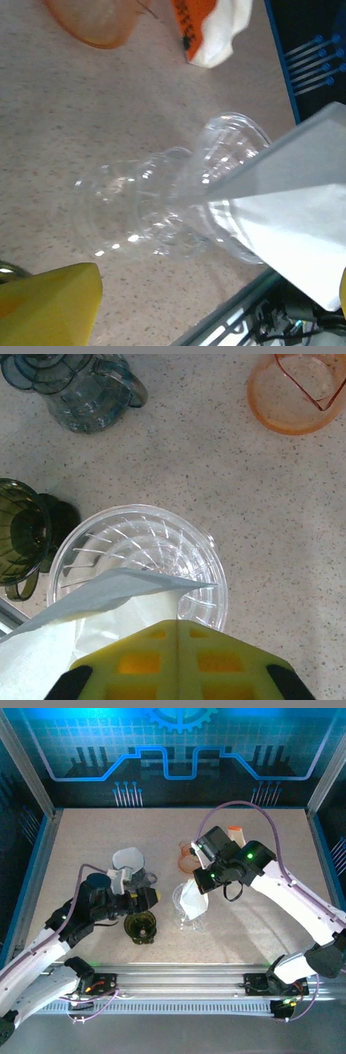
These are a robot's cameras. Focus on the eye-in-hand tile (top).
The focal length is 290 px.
I want to know the distance between the gripper fingertips and the orange-white pack @ column 208, row 25. -> approximately 39.7 cm
I want to know the distance between the gripper fingertips and the filter @ column 312, row 211. -> approximately 9.7 cm
